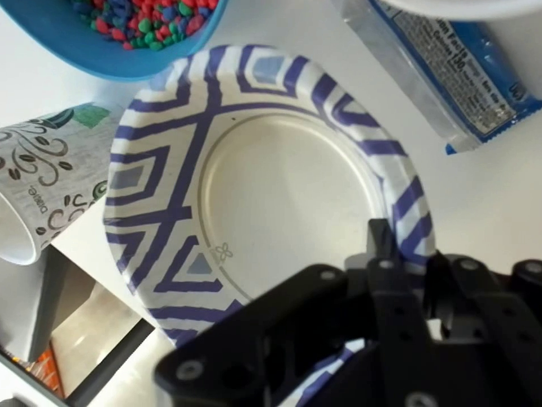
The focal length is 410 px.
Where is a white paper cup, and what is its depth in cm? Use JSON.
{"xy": [30, 167], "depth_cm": 25.3}
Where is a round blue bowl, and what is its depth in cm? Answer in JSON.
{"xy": [48, 18], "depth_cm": 22.8}
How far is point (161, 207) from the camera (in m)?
0.204
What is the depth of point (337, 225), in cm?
20.0
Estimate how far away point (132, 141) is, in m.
0.182
